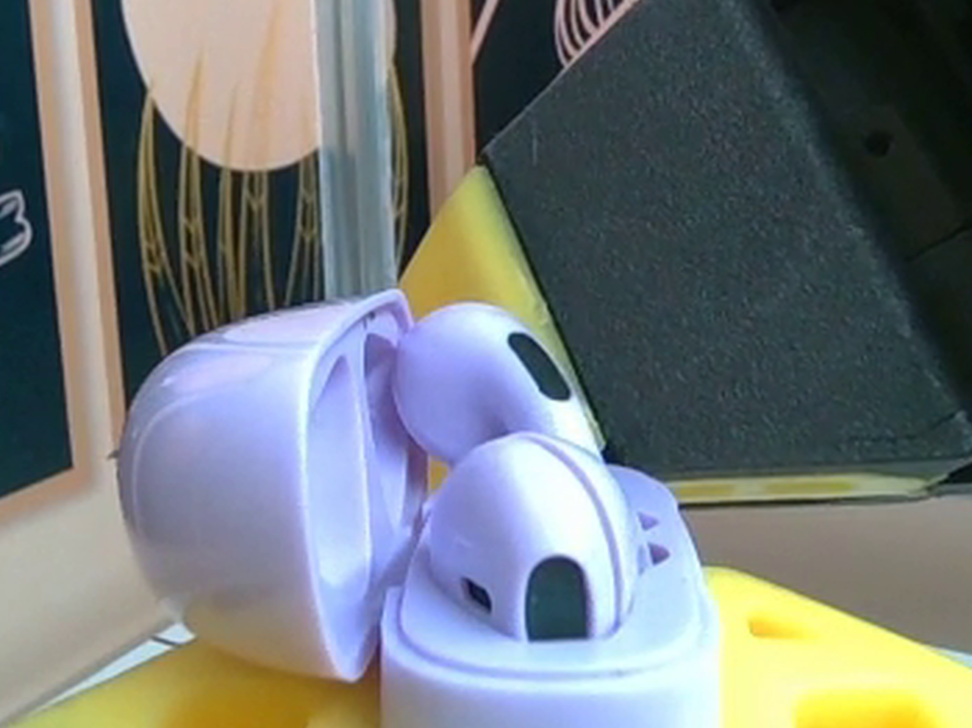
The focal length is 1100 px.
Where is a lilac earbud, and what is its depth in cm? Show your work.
Position in the image: (531, 543)
Endpoints: (430, 514), (641, 562)
Apparent size = sqrt((641 - 430)^2 + (562 - 514)^2) = 216 px
Real size: about 1.4 cm
Depth = focal length * real size / apparent size = 1100 * 1.4 / 216 = 7.1 cm
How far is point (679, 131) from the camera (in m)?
0.112
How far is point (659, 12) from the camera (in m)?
0.116
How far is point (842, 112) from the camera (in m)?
0.116
